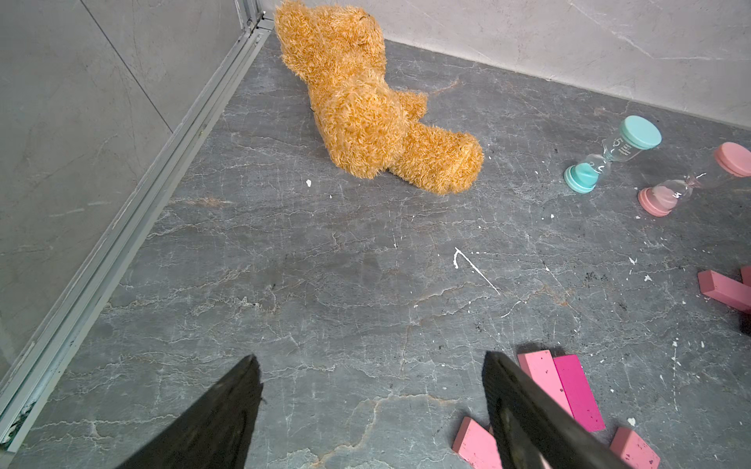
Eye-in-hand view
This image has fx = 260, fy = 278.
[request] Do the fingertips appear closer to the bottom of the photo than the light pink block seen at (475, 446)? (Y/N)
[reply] N
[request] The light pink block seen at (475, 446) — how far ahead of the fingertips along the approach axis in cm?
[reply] approximately 5.9 cm
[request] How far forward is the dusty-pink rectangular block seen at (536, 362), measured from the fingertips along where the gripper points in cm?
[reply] approximately 11.2 cm
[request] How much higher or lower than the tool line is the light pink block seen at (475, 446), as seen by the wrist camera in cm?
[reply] down 17.6 cm
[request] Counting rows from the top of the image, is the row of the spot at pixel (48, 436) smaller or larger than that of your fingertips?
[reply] larger
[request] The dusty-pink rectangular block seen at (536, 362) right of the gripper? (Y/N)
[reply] Y
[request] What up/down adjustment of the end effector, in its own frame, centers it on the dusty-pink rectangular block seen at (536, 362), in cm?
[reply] down 14.4 cm
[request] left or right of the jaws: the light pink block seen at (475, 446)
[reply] right
